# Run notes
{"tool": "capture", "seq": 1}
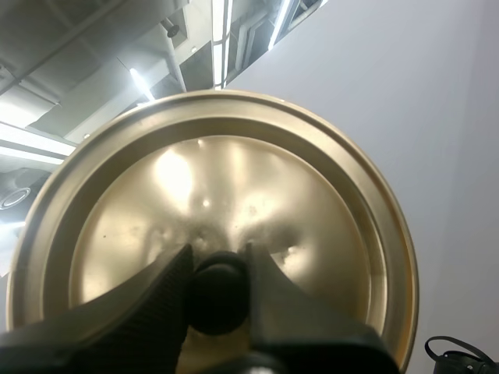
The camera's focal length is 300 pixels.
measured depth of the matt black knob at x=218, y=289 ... 0.12 m
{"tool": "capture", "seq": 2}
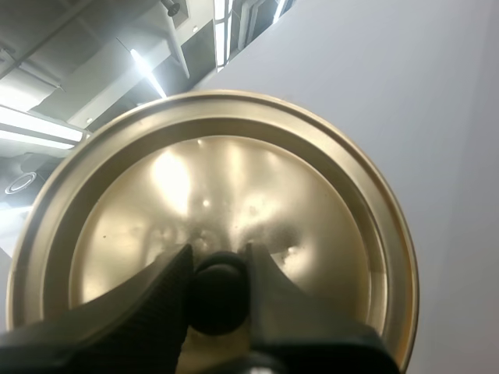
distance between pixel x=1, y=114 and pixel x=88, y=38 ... 0.80 m
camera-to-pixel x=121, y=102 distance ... 3.22 m
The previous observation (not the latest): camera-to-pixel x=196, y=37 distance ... 2.97 m
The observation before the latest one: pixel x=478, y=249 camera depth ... 0.55 m
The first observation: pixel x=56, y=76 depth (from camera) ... 2.16 m
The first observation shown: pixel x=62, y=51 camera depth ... 2.01 m
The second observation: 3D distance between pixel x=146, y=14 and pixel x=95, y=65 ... 0.59 m
